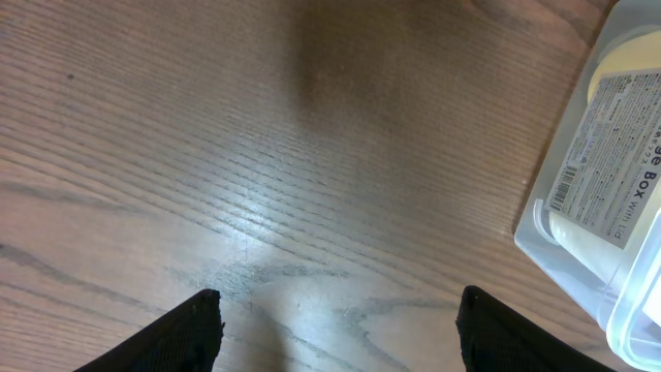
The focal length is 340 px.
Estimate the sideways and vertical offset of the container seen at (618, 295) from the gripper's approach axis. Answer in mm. Right: 124 millimeters, down: 32 millimeters.
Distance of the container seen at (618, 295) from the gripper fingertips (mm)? 134 millimeters.
